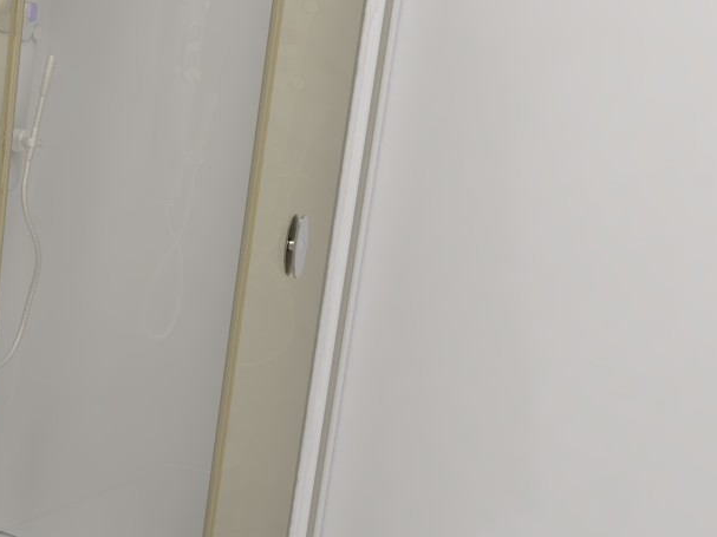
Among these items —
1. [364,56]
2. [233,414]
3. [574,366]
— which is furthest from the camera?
[574,366]

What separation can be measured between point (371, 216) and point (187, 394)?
1.94 ft

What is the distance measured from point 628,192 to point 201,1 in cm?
99

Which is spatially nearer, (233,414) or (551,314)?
(233,414)

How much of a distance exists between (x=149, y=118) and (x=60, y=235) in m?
0.36

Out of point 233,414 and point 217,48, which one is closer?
point 233,414

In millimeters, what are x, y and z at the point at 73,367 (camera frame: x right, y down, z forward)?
(-681, 236, 2453)

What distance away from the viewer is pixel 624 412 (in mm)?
2021

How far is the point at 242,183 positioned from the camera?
7.46 ft

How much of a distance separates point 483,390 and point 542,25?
0.71 m

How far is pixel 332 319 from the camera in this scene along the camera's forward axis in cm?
196

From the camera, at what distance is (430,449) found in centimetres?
216

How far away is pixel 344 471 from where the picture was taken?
87.7 inches

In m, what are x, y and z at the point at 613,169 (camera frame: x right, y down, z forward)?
(0.47, -0.18, 2.01)

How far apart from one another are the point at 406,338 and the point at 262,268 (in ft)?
1.66

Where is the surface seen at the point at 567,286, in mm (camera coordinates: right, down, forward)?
(398, 36, 2049)

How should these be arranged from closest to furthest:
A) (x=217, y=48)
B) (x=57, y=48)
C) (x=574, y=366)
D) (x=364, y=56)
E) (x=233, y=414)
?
(x=233, y=414), (x=364, y=56), (x=574, y=366), (x=217, y=48), (x=57, y=48)

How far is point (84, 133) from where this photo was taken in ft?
7.93

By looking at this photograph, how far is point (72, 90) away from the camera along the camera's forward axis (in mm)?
2421

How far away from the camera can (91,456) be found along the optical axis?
2.44 metres

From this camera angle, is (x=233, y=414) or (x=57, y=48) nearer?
(x=233, y=414)

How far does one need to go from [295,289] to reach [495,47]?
64cm

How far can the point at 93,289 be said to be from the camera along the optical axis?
2.42 m
